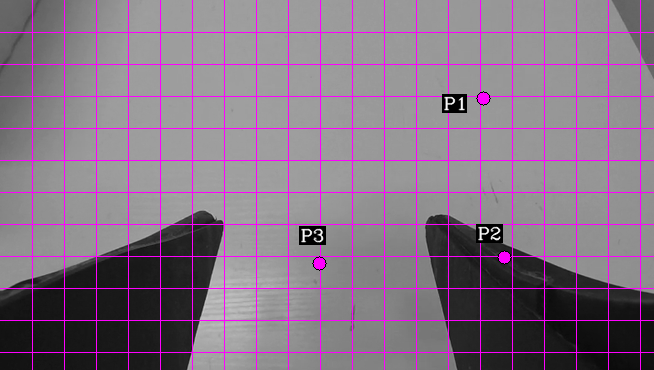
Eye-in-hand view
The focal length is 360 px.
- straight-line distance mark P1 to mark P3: 212 millimetres
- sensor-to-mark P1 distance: 325 millimetres
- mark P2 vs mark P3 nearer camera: Mark P2
